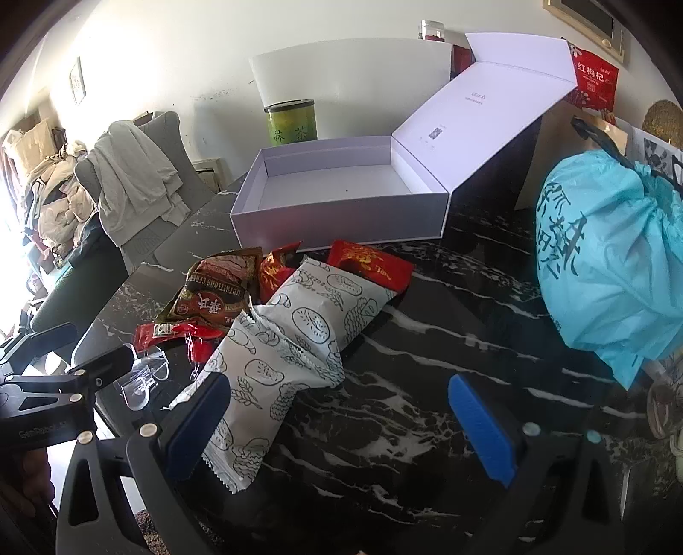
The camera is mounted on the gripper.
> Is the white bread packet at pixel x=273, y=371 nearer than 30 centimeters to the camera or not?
yes
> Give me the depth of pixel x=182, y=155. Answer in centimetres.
75.2
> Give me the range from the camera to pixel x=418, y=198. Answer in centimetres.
23.8
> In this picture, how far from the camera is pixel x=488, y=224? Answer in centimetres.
29.6
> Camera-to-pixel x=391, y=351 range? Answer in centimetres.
19.4
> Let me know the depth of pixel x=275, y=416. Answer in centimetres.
13.9
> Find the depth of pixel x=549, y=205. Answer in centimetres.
16.4
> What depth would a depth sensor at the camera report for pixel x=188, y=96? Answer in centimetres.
65.3
